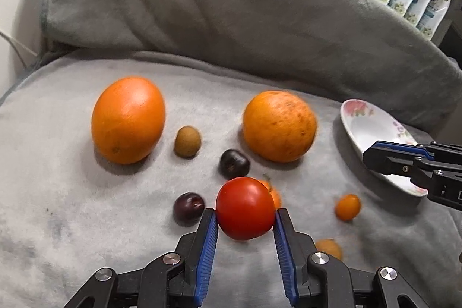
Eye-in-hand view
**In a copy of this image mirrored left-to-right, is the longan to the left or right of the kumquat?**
Right.

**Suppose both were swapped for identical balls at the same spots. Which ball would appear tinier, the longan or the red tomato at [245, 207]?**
The longan.

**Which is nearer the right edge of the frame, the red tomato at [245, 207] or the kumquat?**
The kumquat.

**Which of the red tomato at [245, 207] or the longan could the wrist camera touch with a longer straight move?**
The longan.

